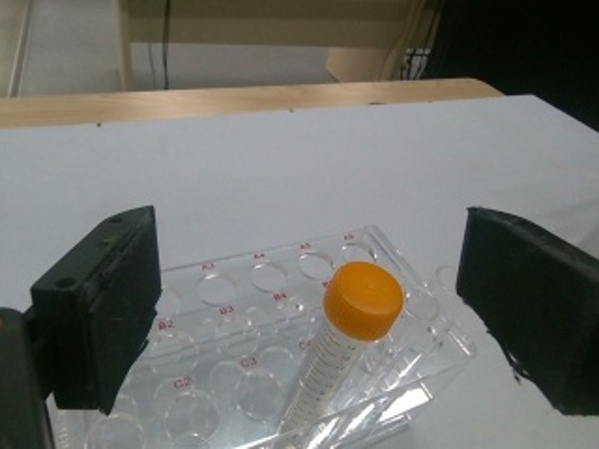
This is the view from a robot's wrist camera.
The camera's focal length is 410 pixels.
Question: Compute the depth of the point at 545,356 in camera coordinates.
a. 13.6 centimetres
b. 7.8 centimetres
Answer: b.

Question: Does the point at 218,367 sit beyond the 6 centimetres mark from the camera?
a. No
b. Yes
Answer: b.

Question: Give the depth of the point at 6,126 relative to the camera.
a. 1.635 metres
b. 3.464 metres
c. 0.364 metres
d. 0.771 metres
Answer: c.

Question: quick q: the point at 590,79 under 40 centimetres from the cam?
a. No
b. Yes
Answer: a.

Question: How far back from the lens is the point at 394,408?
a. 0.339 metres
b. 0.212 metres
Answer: b.

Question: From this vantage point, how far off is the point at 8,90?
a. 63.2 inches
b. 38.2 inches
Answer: a.

